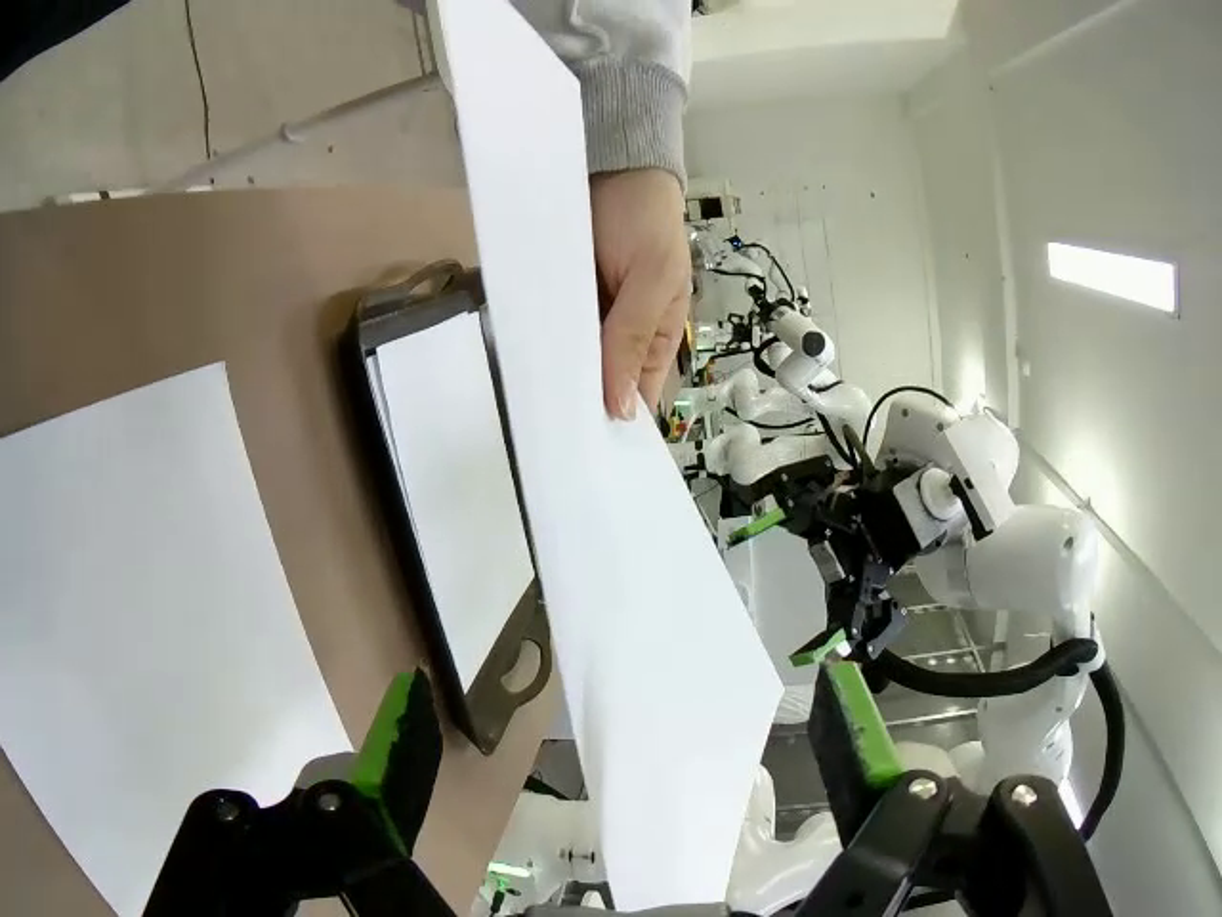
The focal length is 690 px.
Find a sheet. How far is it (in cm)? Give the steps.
Pixel: (455, 476)
Opposite edges: (425, 328), (492, 642)
Size in pixels = √((492 - 425)² + (642 - 328)²) = 321 px
Real size ≈ 29.5 cm
Depth = focal length × real size / size in pixels = 690 × 29.5 / 321 = 63.4 cm
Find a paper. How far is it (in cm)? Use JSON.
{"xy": [163, 682], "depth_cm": 27.4}
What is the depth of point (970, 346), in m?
4.098
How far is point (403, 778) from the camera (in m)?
0.109
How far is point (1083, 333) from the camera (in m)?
2.550
